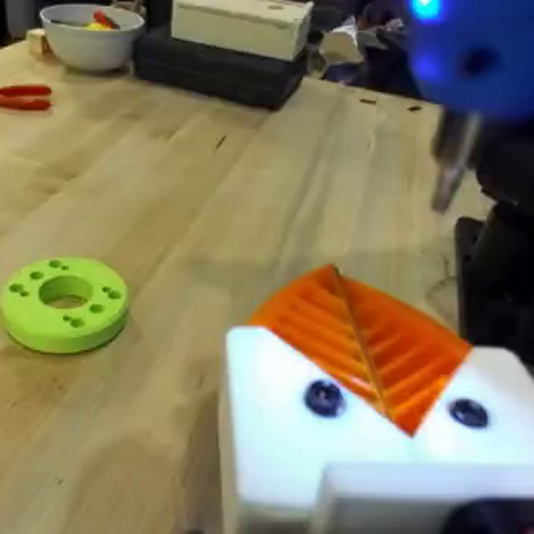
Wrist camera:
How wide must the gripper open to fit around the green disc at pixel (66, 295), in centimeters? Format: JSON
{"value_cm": 8.5}
